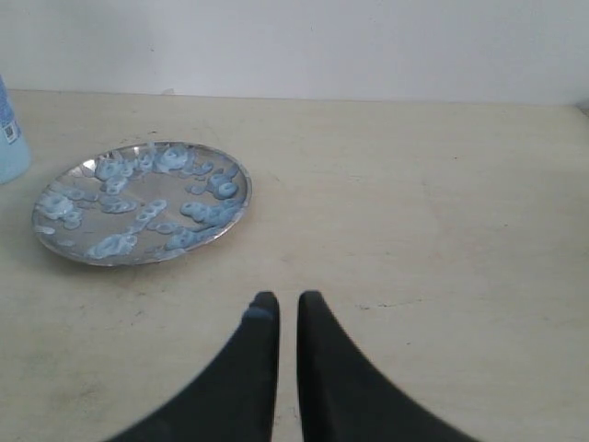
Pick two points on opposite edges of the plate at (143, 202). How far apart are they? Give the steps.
Physical size ≈ 19.8 cm
Edges: (31, 217), (251, 190)
Apparent size = √((251 − 31)² + (217 − 190)²) = 222 px
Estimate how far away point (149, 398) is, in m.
0.285
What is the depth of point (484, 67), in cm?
61.0
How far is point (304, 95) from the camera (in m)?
0.653
